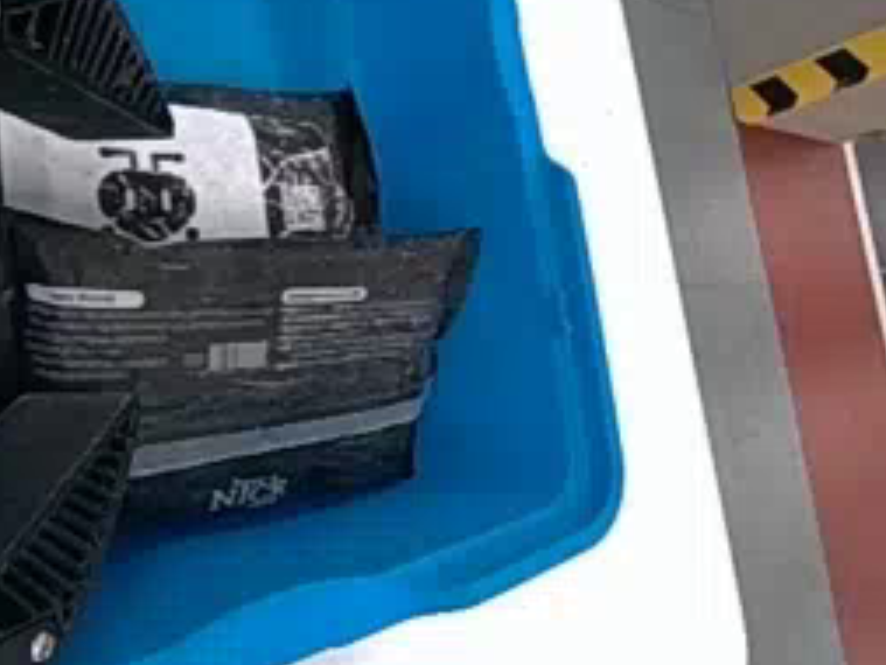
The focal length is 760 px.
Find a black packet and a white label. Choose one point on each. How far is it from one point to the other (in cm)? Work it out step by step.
Black packet: pixel (267, 337), depth ~ 18.9 cm
White label: pixel (183, 180), depth ~ 20.2 cm
Offset in the image plane ~ 4.9 cm
Depth offset = 20.2 - 18.9 = 1.3 cm
Distance = sqrt(offset in the image plane**2 + depth offset**2) = sqrt(4.9**2 + 1.3**2) = 5.1 cm
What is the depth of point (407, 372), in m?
0.224
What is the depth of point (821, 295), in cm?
245.5
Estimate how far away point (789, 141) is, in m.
2.525
